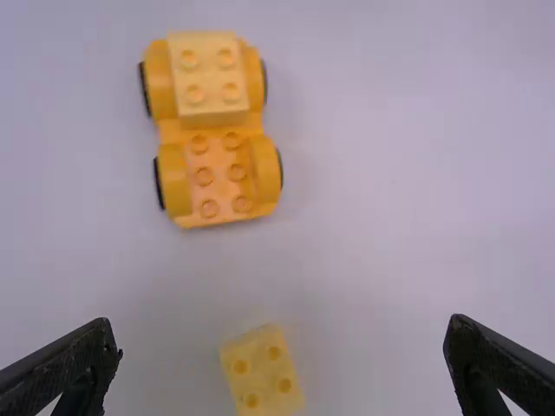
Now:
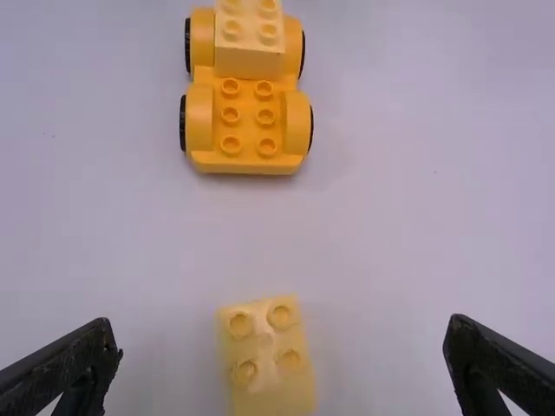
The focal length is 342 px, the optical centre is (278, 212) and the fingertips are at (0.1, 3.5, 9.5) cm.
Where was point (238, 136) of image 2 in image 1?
[213, 196]
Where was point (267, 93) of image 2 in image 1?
[235, 144]
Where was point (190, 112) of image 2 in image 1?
[165, 178]
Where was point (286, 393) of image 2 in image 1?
[282, 407]
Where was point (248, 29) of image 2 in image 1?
[209, 89]
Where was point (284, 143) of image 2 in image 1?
[258, 194]
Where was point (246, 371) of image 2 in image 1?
[251, 399]
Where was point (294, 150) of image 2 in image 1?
[267, 199]
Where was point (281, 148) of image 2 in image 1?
[255, 200]
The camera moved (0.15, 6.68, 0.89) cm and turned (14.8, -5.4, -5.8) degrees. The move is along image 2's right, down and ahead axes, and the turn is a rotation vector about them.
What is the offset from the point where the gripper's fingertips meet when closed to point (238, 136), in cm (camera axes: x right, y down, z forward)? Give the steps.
Same point in image 1: (213, 196)
Lens distortion: small
Without the rotation = (213, 196) rotated by (-14.8, 5.4, 5.8) degrees = (243, 280)
Shift in y = 280 − 136 = 144 px
Pixels from centre = 280 − 212 = 68 px
Depth = (focal length × move down − pixels from centre × move ahead) ÷ shift = (342 × 6.68 − 68 × 0.89) ÷ 144 = (2284.56 − 60.52) ÷ 144 = 2224.04 ÷ 144 = 15.4 cm
Right of the camera = (x − centre x) × depth ÷ focal length = (238 − 278) × 15.4 ÷ 342 = -1.8 cm
Down from the camera = (y − centre y) × depth ÷ focal length = (136 − 212) × 15.4 ÷ 342 = -3.4 cm
From the fingertips = (right, down, depth) − fingertips = (-1.8, -3.4, 15.4) − (0.1, 3.5, 9.5) = (-1.9, -6.9, 5.9) cm
Between the fingers? no
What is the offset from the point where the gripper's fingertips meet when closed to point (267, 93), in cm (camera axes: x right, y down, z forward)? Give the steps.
Same point in image 1: (235, 144)
Lens distortion: small
Without the rotation = (235, 144) rotated by (-14.8, 5.4, 5.8) degrees = (271, 231)
Shift in y = 231 − 93 = 138 px
Pixels from centre = 231 − 212 = 19 px
Depth = (focal length × move down − pixels from centre × move ahead) ÷ shift = (342 × 6.68 − 19 × 0.89) ÷ 138 = (2284.56 − 16.91) ÷ 138 = 2267.65 ÷ 138 = 16.4 cm
Right of the camera = (x − centre x) × depth ÷ focal length = (267 − 278) × 16.4 ÷ 342 = -0.5 cm
Down from the camera = (y − centre y) × depth ÷ focal length = (93 − 212) × 16.4 ÷ 342 = -5.7 cm
From the fingertips = (right, down, depth) − fingertips = (-0.5, -5.7, 16.4) − (0.1, 3.5, 9.5) = (-0.6, -9.2, 6.9) cm
Between the fingers? no
